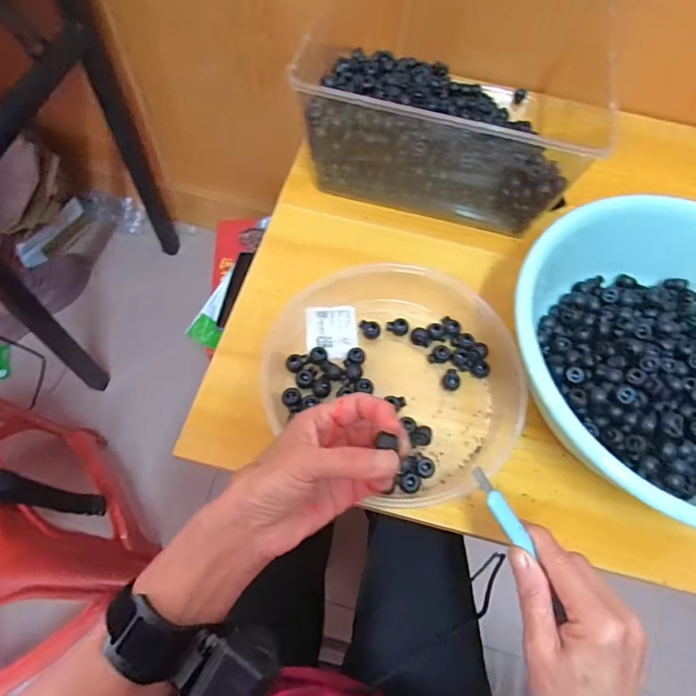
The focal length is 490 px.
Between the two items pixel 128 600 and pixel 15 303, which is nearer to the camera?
pixel 128 600

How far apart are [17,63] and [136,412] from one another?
63.4cm

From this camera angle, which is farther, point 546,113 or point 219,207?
point 219,207

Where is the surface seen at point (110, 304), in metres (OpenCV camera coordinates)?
(-0.529, -0.097, 1.086)

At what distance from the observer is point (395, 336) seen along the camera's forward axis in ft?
1.582

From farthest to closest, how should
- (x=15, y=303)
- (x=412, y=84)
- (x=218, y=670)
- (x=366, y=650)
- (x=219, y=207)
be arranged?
(x=219, y=207), (x=15, y=303), (x=412, y=84), (x=366, y=650), (x=218, y=670)

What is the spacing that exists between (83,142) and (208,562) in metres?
1.073

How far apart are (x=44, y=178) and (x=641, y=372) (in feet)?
3.696

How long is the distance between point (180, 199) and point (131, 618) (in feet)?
3.307

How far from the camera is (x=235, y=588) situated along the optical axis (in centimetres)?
28.5

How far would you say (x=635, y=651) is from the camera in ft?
0.910

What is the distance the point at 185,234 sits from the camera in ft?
3.739

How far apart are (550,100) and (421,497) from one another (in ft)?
1.806

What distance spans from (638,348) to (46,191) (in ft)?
3.671

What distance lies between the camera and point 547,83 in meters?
0.656

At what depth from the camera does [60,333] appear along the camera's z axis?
844 millimetres

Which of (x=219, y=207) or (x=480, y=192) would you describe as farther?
(x=219, y=207)

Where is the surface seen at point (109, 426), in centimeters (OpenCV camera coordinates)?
(-47.1, 15.5, 96.3)

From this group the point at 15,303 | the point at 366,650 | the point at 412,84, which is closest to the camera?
the point at 366,650

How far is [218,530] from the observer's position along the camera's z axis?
27.8 cm

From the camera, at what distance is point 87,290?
42.76 inches

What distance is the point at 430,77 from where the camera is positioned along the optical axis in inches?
24.70

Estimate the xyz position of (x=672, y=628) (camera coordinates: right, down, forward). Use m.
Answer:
(0.550, 0.474, 0.824)
